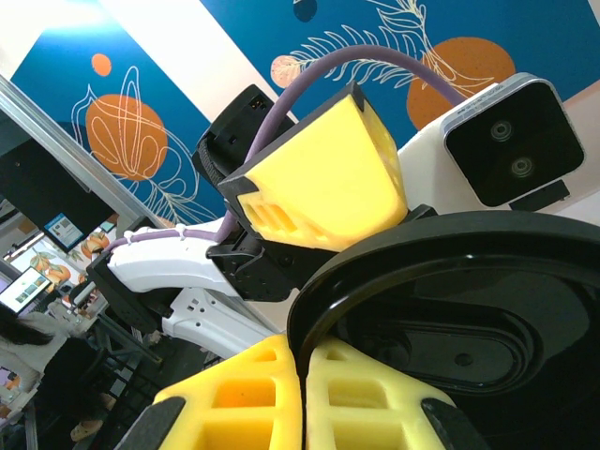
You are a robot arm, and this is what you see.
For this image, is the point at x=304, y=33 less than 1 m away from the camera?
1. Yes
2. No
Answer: 1.
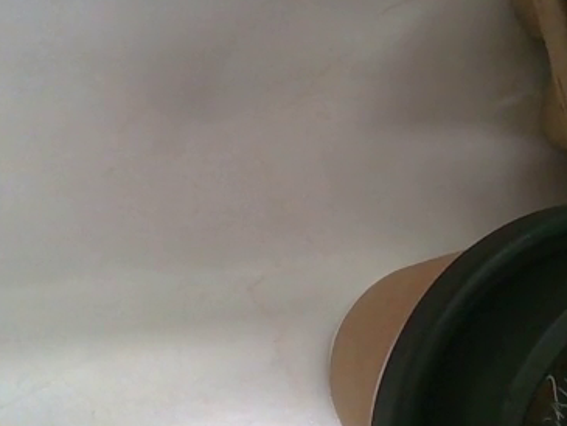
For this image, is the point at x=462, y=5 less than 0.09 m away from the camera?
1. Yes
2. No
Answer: 2.
